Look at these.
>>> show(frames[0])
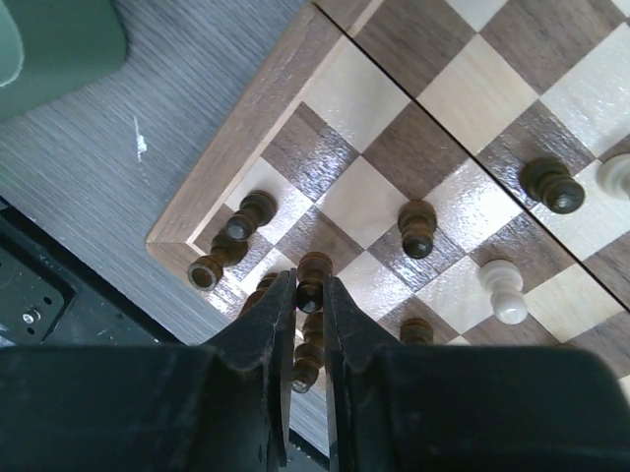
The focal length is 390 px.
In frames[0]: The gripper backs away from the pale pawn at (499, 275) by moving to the left.
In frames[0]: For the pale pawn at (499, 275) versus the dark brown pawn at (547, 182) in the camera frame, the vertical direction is down.
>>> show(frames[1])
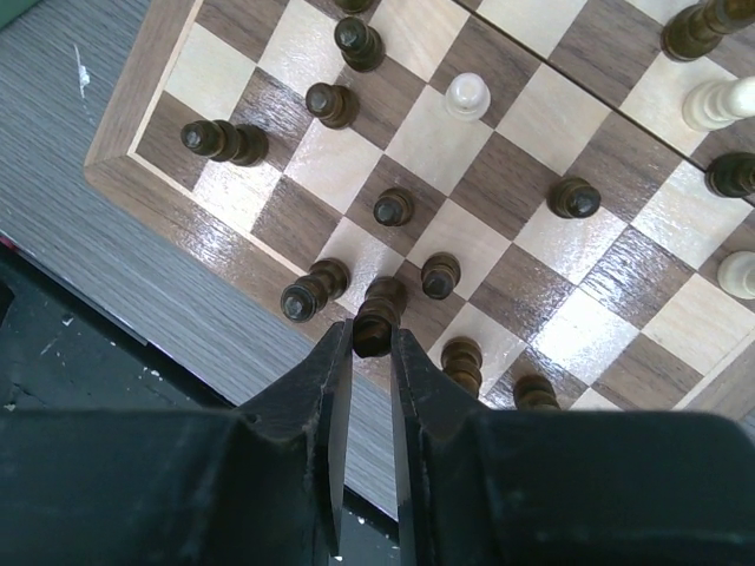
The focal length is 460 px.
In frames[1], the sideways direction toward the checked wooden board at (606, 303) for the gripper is right.
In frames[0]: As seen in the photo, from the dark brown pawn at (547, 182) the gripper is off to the left.
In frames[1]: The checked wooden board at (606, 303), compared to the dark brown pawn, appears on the right side in the image.
